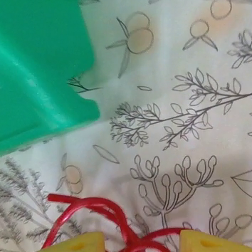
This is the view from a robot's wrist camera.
To line up with the green bin seen at (16, 74), the gripper must shift left.
From the hand camera's perspective, the green bin seen at (16, 74) is offset from the gripper centerline by 0.057 metres up.
